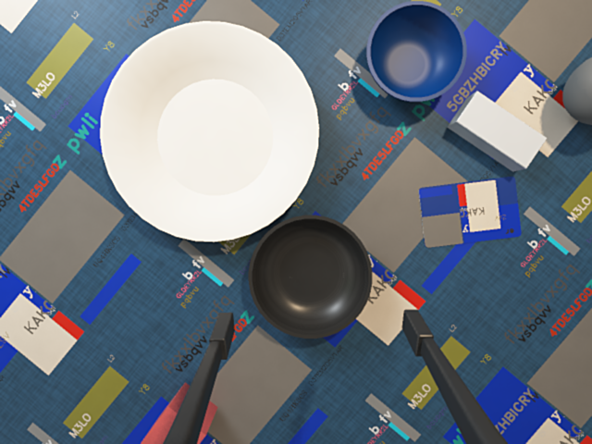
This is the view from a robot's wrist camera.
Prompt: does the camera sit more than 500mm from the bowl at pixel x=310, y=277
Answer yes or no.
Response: No

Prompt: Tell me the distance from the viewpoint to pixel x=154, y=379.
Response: ~291mm

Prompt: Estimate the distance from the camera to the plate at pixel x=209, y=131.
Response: ~282mm

